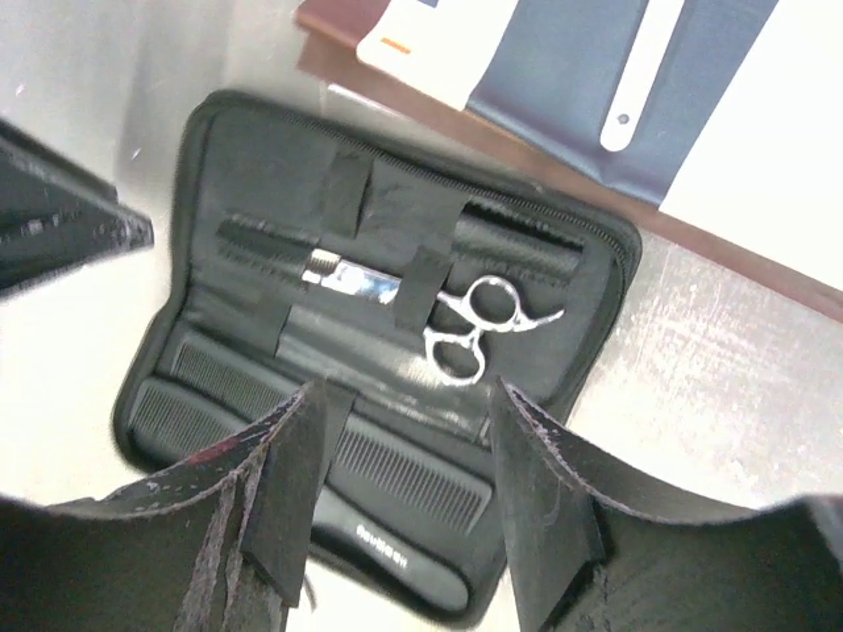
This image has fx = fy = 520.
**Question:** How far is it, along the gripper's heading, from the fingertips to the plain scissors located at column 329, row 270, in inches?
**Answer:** 4.1 in.

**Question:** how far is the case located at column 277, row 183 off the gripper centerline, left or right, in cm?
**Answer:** Left by 6.7 cm.

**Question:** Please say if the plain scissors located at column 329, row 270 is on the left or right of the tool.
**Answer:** Left.

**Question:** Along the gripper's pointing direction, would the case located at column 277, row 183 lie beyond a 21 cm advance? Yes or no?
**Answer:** No.

